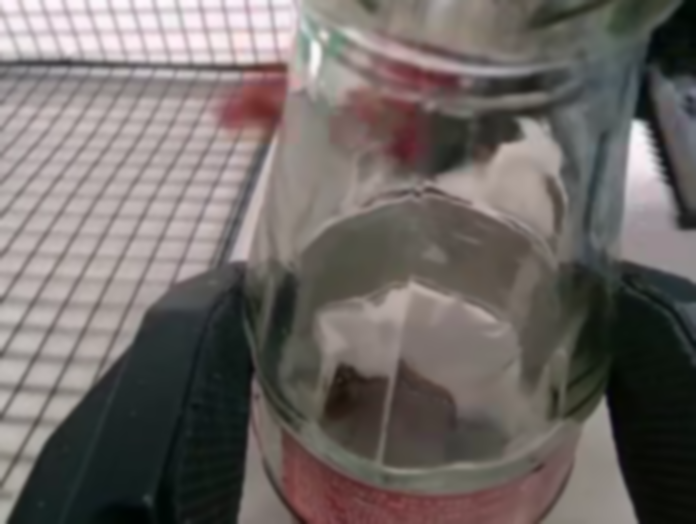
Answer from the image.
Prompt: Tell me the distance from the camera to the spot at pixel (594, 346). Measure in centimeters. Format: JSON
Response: {"estimate_cm": 8.3}

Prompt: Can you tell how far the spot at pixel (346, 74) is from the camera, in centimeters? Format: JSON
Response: {"estimate_cm": 7.1}

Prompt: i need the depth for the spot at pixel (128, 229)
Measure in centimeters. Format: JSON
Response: {"estimate_cm": 28.8}

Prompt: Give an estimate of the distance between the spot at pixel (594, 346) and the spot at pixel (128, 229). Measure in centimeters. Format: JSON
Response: {"estimate_cm": 23.7}

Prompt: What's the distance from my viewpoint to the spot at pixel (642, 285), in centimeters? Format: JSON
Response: {"estimate_cm": 8.4}

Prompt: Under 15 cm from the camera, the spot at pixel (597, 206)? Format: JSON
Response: {"estimate": true}

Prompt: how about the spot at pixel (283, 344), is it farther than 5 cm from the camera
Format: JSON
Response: {"estimate": true}

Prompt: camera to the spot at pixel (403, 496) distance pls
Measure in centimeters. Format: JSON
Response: {"estimate_cm": 8.3}

